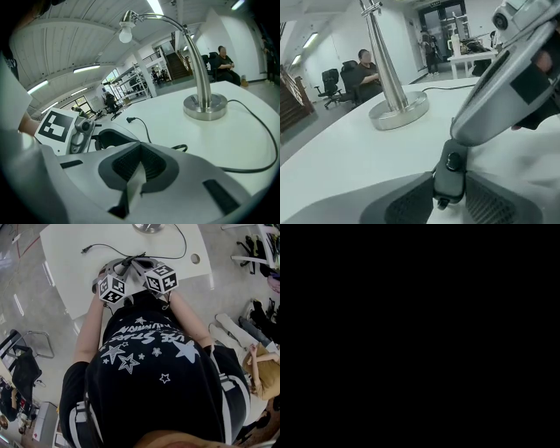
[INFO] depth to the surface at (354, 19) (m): 2.73
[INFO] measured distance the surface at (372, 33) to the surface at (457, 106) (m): 0.24
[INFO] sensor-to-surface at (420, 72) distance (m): 4.41
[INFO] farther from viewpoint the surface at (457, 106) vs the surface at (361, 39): surface at (361, 39)
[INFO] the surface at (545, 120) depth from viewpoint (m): 0.15
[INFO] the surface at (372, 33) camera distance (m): 0.25
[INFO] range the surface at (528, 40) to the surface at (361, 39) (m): 3.70
